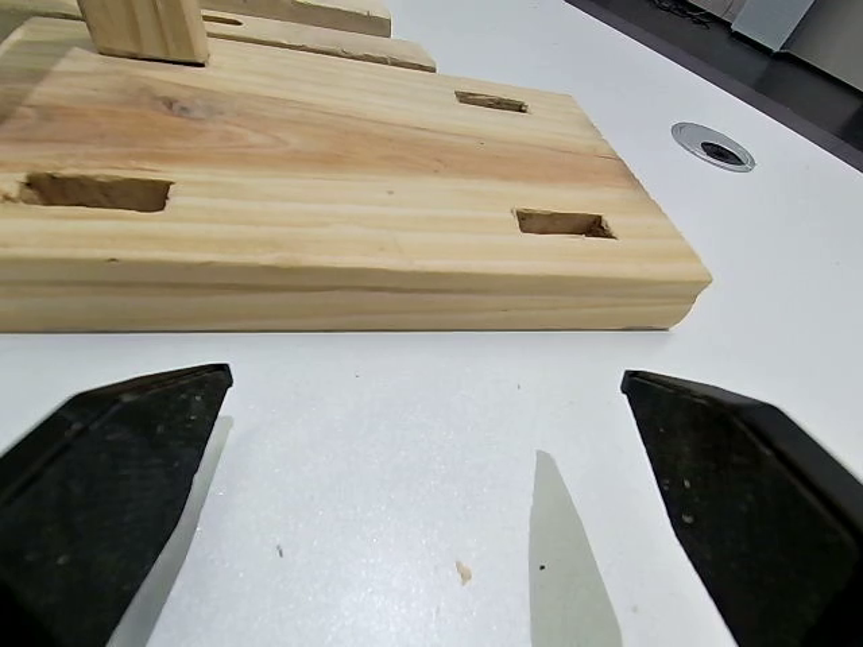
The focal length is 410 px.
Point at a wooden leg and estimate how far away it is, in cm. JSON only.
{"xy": [157, 30], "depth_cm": 14.3}
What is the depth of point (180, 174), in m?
0.12
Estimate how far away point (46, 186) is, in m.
0.11
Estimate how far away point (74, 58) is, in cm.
14.2
